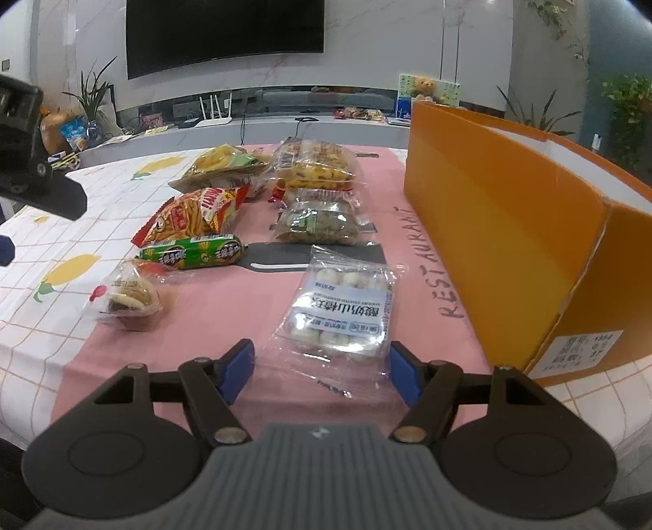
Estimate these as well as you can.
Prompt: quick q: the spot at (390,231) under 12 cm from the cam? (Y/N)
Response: N

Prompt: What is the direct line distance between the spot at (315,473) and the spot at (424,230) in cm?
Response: approximately 25.5 cm

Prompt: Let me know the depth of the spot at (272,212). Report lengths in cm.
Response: approximately 29.4 cm

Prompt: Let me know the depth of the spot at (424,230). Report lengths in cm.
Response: approximately 27.0 cm

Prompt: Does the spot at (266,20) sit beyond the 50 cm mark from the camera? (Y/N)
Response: Y

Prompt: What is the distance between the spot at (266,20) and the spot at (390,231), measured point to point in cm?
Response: approximately 155.6 cm

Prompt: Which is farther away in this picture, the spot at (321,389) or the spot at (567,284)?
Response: the spot at (321,389)

